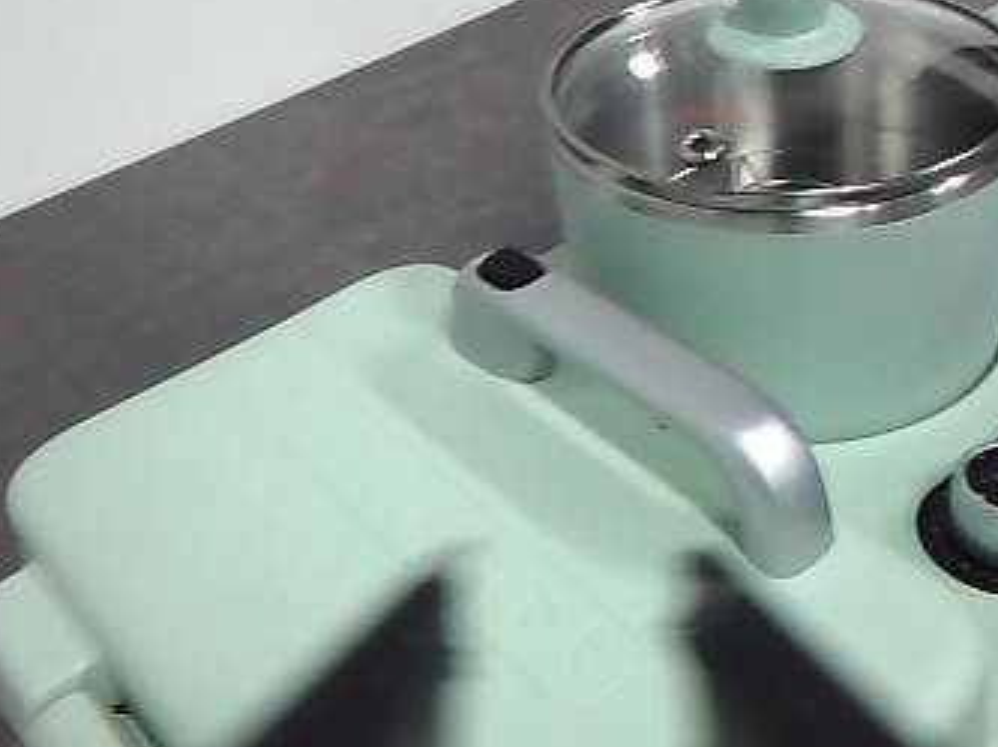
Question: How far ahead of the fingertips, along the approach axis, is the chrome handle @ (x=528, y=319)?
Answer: That'd be 25.3 centimeters.

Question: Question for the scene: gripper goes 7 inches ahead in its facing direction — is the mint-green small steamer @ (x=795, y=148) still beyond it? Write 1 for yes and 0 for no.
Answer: 1

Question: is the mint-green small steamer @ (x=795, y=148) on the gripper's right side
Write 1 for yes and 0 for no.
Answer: 1

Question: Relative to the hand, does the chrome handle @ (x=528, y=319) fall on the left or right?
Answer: Looks like left.

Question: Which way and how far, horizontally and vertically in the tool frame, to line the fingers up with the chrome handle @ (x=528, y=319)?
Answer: The in-plane displacement from the gripper axis to the chrome handle @ (x=528, y=319) amounts to 1.4 centimeters to the left and 7.8 centimeters down.

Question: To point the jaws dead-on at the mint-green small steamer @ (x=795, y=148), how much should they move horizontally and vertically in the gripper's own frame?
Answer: It's 6.9 centimeters to the right and 4.4 centimeters down in the gripper's frame.

